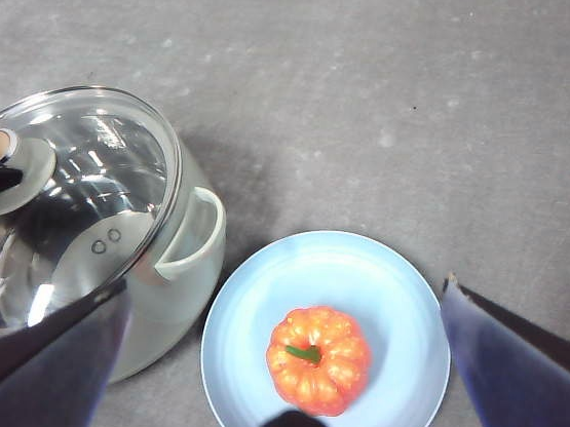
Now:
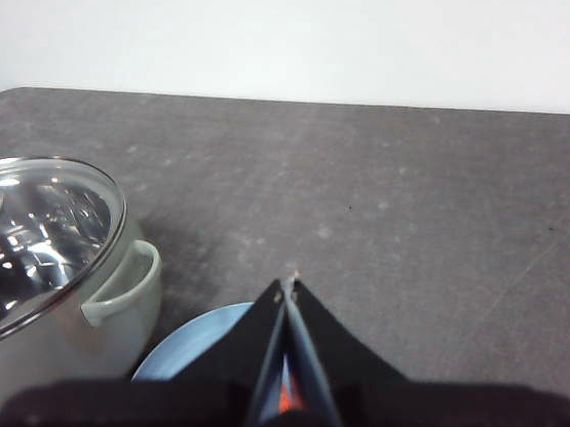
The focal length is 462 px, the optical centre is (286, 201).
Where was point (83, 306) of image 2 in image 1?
[158, 266]
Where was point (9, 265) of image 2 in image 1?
[69, 197]
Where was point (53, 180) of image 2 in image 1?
[98, 111]
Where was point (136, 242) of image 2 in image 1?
[196, 189]
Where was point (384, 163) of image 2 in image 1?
[454, 46]
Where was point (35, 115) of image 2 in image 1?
[58, 4]
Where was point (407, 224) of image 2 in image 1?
[480, 126]
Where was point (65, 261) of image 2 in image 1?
[124, 190]
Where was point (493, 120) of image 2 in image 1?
out of view
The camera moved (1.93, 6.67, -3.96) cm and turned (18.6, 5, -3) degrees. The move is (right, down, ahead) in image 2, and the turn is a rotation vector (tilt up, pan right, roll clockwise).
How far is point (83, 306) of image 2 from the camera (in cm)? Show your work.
Same point in image 1: (158, 266)
Lens distortion: small
Corrected for the turn = (158, 266) rotated by (-18.6, -5, 3) degrees = (89, 428)
Parallax in y = 428 - 306 = 122 px
Pixels from centre = 428 - 201 = 227 px
Depth = (focal length * move down - pixels from centre * move ahead) / parallax = (462 * 6.67 - 227 * (-3.96)) / 122 = (3081.54 - (-898.92)) / 122 = 3980.46 / 122 = 32.6 cm
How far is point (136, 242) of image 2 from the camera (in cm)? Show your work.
Same point in image 1: (196, 189)
Lens distortion: small
Corrected for the turn = (196, 189) rotated by (-18.6, -5, 3) degrees = (145, 338)
Parallax in y = 338 - 242 = 96 px
Pixels from centre = 338 - 201 = 137 px
Depth = (focal length * move down - pixels from centre * move ahead) / parallax = (462 * 6.67 - 137 * (-3.96)) / 96 = (3081.54 - (-542.52)) / 96 = 3624.06 / 96 = 37.8 cm
